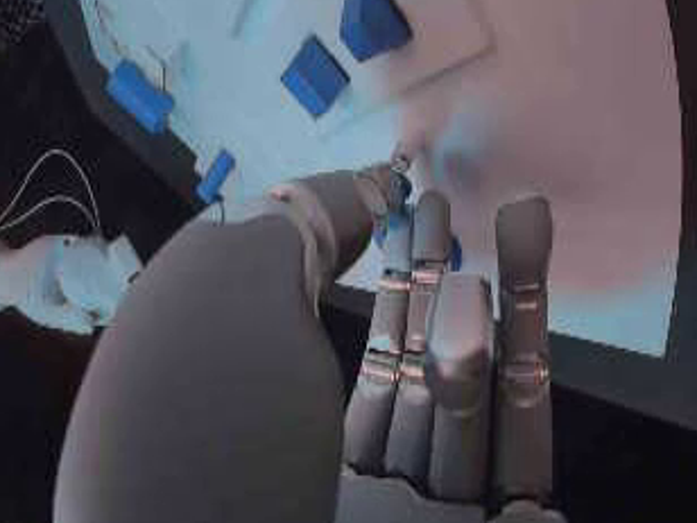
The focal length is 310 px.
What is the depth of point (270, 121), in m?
0.19
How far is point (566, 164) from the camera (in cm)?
9.2
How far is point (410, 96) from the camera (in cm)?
11.6
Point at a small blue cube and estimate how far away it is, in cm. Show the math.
Position in the image: (315, 78)
Edge pixels: (295, 57), (336, 99)
Apparent size = sqrt((336 - 295)^2 + (99 - 57)^2) = 59 px
Physical size ≈ 2.2 cm
Depth = focal length * physical size / apparent size = 310 * 2.2 / 59 = 11.6 cm
